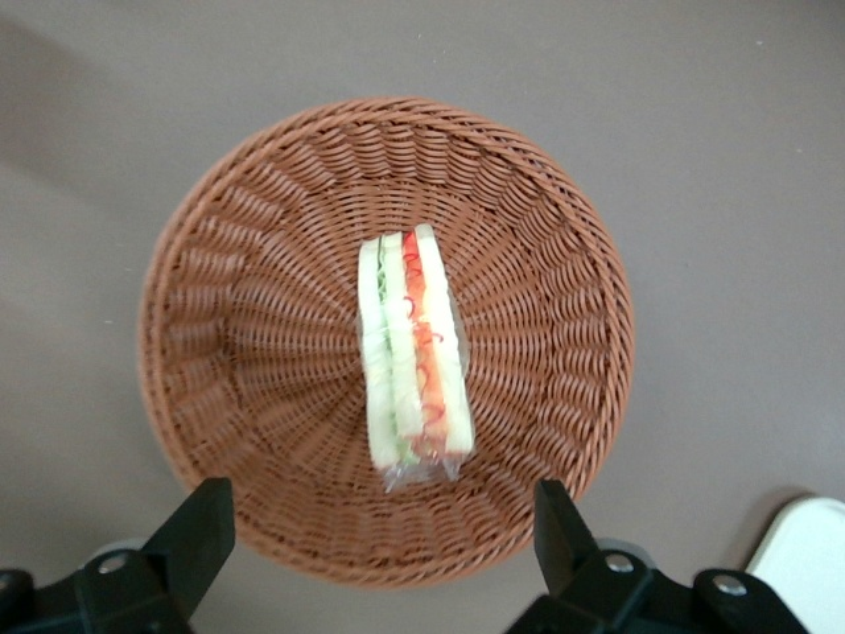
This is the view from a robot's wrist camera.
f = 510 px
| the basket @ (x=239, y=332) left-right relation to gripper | Left. |
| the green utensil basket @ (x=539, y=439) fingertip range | No green utensil basket in view. |
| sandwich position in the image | (x=412, y=354) |
